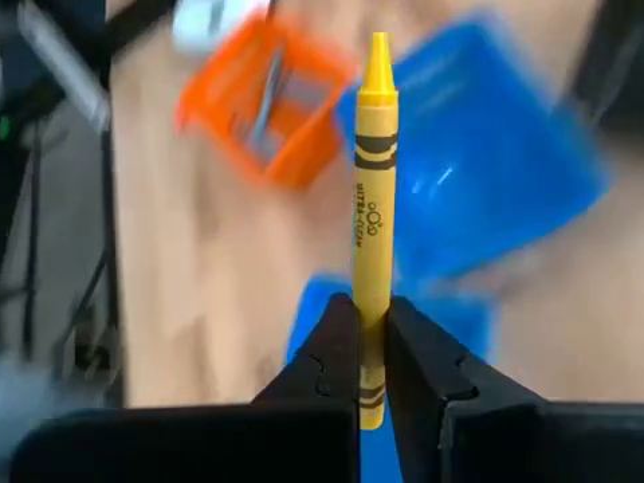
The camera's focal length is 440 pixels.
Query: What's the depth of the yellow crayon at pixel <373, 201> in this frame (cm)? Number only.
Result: 8.4
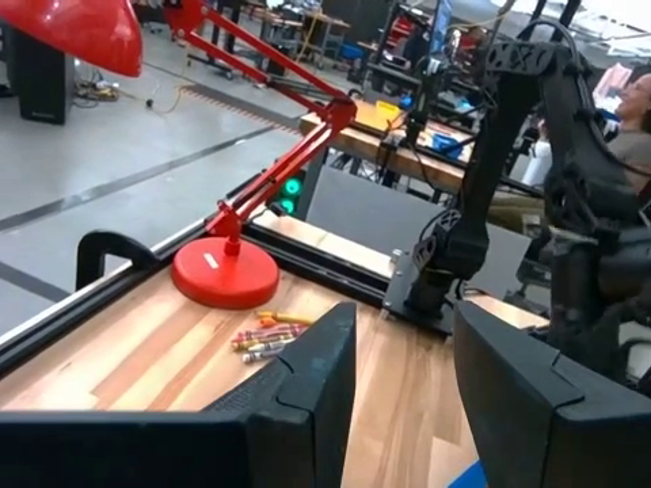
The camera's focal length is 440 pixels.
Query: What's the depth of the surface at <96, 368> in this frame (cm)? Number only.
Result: 46.3
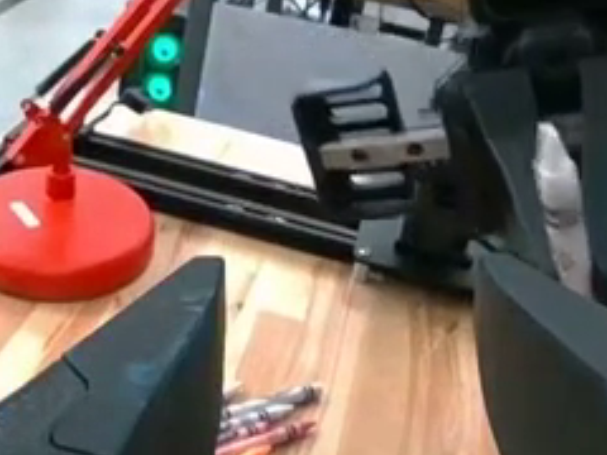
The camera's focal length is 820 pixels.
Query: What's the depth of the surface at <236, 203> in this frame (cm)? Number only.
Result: 70.6
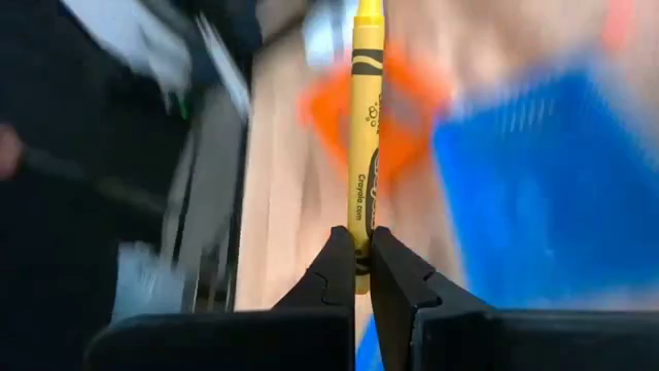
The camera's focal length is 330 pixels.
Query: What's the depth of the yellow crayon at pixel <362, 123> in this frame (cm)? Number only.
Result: 9.1
